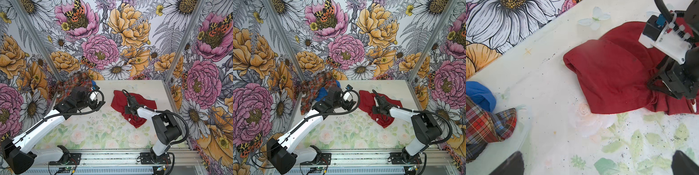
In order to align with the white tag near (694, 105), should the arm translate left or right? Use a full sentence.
In this image, the white tag near (694, 105) sits on the gripper's right.
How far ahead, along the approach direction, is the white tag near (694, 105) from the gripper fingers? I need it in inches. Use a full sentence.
The forward offset of the white tag near (694, 105) from the gripper's fingertips along the tool axis is 8.5 inches.
